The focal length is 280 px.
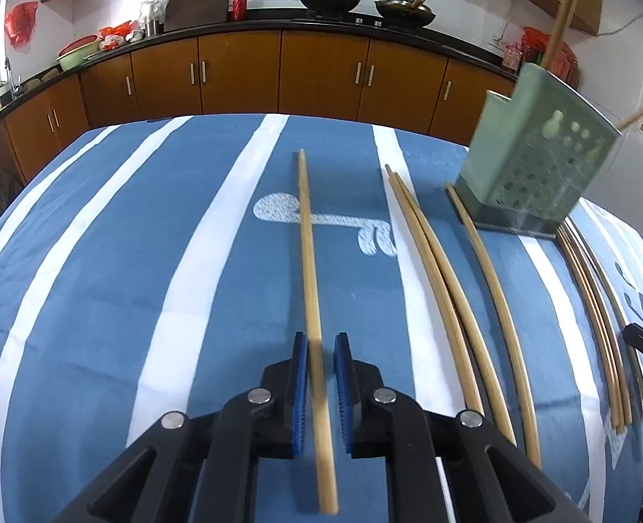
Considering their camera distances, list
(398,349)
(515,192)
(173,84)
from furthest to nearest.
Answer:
(173,84) > (515,192) > (398,349)

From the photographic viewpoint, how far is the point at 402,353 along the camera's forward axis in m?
0.130

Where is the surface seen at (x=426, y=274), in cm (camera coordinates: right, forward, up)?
(6.6, 16.7, -0.8)

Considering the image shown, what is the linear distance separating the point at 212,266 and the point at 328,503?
0.440 ft

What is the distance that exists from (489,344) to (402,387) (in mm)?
64

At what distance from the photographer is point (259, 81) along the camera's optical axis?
1064 mm

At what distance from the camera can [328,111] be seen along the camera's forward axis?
3.924 feet

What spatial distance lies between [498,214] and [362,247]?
5.01 inches

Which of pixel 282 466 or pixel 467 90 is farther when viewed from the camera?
pixel 467 90

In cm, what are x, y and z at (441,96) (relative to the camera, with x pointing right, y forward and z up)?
(57.9, 110.4, 80.4)

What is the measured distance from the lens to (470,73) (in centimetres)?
98.4

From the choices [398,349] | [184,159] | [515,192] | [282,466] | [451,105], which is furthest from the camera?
[451,105]

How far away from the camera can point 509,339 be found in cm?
13.5

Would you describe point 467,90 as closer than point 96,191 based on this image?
No

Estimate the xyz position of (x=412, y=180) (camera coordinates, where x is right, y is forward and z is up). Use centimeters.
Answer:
(8.3, 24.2, 7.5)

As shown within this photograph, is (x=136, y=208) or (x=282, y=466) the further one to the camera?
(x=136, y=208)

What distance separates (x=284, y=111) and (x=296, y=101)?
0.078 meters

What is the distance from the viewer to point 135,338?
0.385 ft

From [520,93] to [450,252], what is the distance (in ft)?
0.420

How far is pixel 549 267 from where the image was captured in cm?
19.0

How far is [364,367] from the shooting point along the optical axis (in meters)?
0.092

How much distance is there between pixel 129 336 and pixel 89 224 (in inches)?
4.77

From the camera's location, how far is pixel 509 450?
45 millimetres
